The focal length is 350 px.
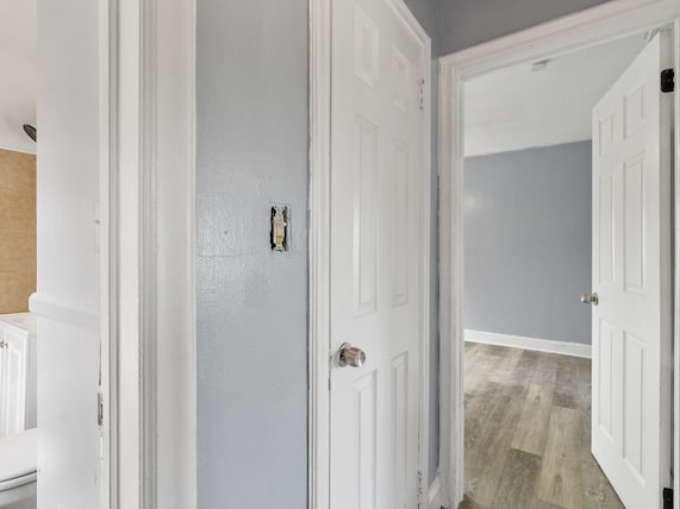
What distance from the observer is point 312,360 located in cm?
86

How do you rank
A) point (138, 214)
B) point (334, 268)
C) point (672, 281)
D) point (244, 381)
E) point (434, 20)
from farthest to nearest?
point (434, 20) > point (672, 281) > point (334, 268) > point (244, 381) > point (138, 214)

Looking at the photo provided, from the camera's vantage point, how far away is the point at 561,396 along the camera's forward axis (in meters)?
2.91

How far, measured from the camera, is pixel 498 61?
4.96ft

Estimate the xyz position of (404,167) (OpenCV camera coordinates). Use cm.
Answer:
(24, -33, 134)

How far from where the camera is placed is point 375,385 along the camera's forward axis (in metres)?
1.17

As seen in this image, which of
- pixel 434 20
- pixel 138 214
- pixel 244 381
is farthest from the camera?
pixel 434 20

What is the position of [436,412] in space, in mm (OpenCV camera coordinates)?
(447, 730, 1632)

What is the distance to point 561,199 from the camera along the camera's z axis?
4010mm

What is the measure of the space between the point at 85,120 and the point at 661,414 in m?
2.10

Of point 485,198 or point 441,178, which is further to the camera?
point 485,198

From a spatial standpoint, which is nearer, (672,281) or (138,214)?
(138,214)

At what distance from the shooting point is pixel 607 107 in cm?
184

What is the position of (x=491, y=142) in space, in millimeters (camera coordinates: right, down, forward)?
(1715, -1276, 3991)

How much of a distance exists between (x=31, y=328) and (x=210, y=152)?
179cm

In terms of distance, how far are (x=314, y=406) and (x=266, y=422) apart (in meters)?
0.15

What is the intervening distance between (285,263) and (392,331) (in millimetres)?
621

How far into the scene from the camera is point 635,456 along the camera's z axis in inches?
60.7

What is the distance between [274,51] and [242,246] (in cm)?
44

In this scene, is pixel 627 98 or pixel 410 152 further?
pixel 627 98

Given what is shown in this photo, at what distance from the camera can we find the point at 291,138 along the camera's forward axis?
810mm

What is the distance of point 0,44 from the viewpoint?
164cm

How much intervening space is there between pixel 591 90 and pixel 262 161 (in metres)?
3.07
